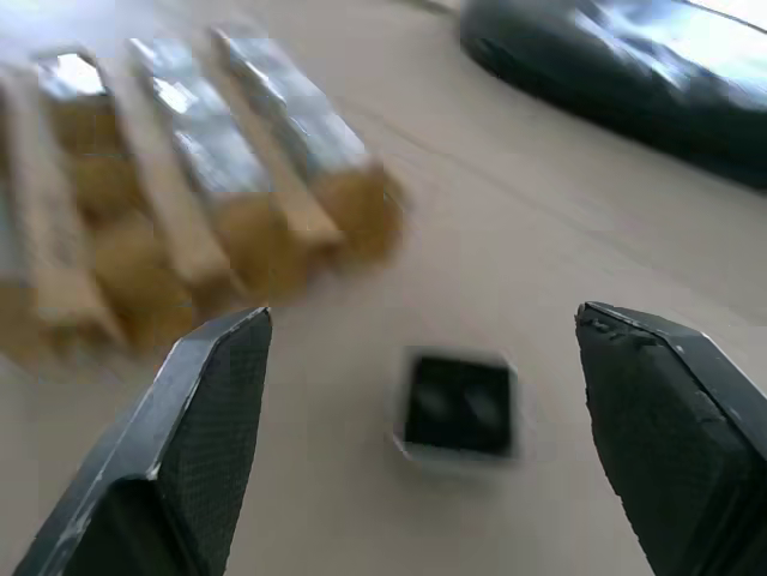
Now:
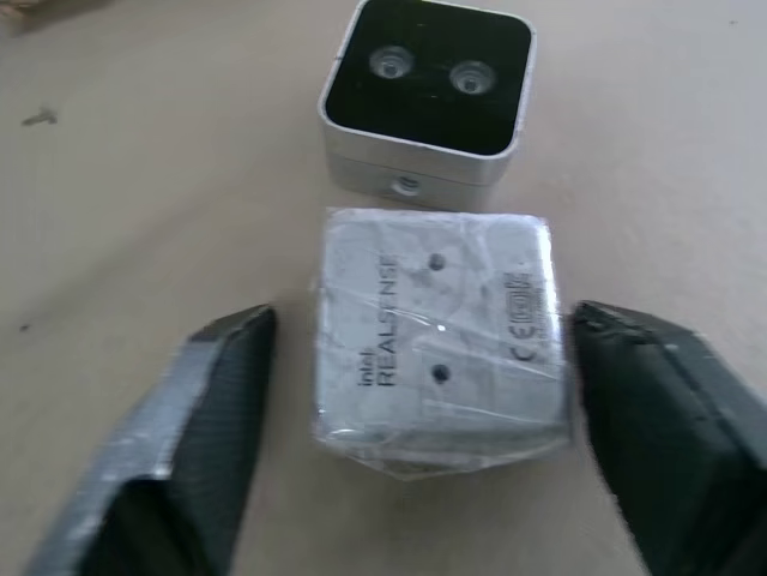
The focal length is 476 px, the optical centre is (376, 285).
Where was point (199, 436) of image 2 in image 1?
on the gripper
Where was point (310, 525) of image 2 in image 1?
out of view
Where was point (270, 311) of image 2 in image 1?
on the gripper
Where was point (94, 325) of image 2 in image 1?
out of view
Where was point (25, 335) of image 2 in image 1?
out of view
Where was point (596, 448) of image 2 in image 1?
on the gripper
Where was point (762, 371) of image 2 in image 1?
out of view
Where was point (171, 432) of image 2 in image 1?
on the gripper
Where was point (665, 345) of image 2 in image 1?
on the gripper
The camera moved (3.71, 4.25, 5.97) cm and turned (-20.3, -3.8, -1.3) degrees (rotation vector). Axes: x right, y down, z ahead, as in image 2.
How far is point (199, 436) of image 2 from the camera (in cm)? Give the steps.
Match in image 1: it moves with the camera, so can't triangulate
Depth ≈ 6.5 cm
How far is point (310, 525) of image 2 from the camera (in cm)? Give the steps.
Match in image 1: out of view, so can't triangulate
Depth ≈ 8.1 cm
